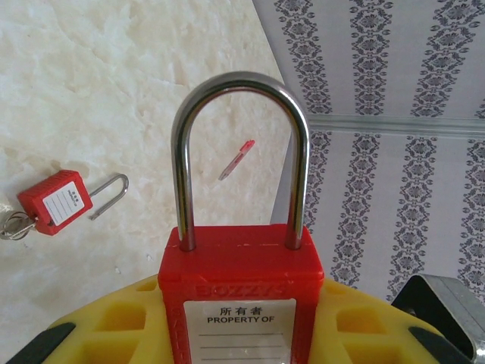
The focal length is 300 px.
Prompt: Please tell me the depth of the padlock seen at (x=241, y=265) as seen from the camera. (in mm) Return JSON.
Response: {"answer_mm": 70}

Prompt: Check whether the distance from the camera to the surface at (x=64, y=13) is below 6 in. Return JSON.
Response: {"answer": false}

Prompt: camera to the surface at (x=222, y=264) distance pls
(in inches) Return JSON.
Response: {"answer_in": 2.8}

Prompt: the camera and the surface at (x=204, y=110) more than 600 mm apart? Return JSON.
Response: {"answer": false}

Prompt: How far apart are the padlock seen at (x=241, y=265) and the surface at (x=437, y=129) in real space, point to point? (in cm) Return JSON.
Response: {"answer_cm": 88.0}

